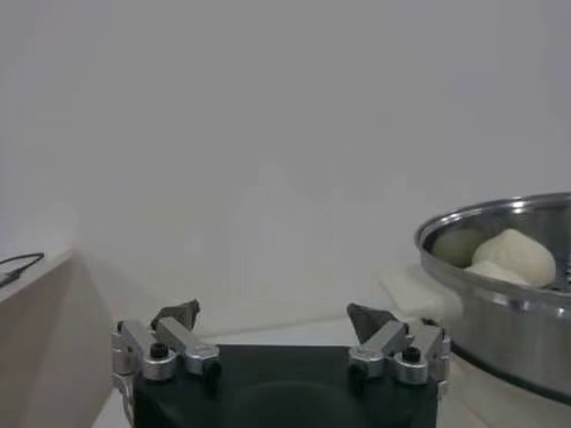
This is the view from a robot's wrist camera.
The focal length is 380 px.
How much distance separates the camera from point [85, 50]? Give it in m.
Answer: Roughly 0.576 m from the viewpoint.
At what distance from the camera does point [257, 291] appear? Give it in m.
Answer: 0.674 m, roughly.
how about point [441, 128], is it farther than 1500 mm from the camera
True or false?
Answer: False
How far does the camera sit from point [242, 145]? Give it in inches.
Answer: Somewhere near 24.4 in.
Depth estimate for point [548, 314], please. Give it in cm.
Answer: It's roughly 24.6 cm from the lens.
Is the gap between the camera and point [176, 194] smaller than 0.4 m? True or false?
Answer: False
